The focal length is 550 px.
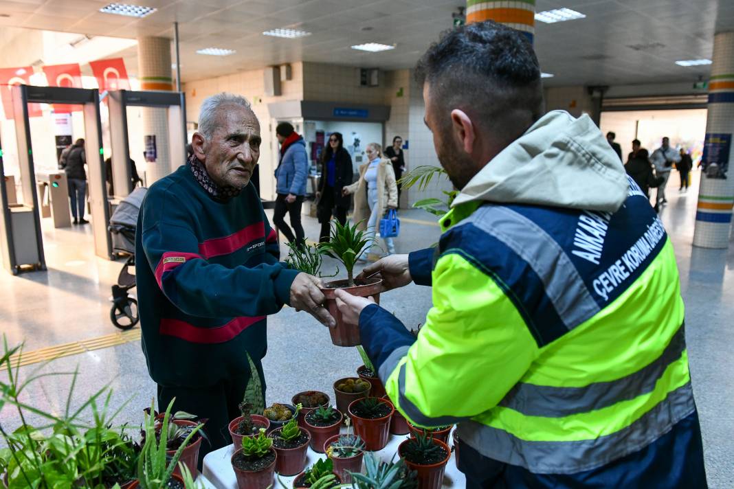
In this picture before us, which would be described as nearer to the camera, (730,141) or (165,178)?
(165,178)

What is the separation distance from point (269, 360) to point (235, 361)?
2.01 m

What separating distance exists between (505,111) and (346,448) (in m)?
0.97

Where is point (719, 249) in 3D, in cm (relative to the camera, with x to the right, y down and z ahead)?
(525, 8, 813)

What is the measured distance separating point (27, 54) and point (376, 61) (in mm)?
9728

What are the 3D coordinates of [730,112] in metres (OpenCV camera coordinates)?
(5.36, -1.95, 8.05)

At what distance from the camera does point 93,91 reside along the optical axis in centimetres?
673

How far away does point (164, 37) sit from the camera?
9039 millimetres

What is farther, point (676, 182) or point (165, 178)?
point (676, 182)

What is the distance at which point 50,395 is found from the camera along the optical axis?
3.12 metres

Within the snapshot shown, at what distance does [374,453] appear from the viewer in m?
1.52

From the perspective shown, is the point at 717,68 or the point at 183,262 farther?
the point at 717,68

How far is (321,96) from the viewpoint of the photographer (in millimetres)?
11547

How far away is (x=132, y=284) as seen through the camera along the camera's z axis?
14.5 feet

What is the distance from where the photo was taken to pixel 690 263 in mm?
7062

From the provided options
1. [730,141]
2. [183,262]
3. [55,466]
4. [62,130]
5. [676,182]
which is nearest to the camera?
[55,466]

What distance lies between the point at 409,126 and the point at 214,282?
1137 cm

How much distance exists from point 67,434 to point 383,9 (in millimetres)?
7019

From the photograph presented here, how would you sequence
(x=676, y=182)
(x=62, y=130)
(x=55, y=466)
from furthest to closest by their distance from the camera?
(x=676, y=182) → (x=62, y=130) → (x=55, y=466)

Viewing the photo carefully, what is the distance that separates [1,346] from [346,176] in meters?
4.36

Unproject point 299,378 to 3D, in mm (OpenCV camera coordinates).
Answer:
(-422, 837, 3404)

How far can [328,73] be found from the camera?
1166 cm

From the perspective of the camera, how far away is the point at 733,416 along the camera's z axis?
3000 mm
